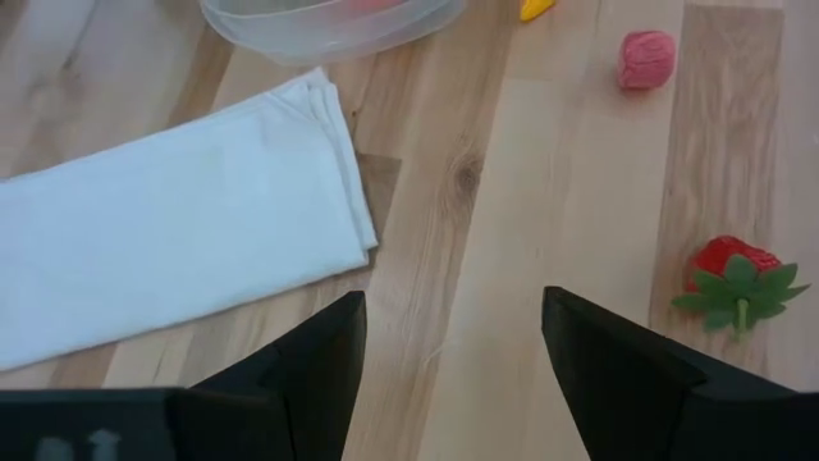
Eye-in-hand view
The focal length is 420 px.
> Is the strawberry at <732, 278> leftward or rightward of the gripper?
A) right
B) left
A
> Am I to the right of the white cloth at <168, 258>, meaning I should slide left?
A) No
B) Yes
B
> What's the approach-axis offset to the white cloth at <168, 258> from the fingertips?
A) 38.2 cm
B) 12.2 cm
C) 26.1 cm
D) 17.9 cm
B
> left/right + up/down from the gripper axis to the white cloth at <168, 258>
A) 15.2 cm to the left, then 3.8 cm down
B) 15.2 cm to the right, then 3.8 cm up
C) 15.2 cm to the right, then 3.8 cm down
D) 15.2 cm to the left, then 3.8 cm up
A
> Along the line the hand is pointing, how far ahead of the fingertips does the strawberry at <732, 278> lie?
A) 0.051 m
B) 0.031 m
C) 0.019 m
A
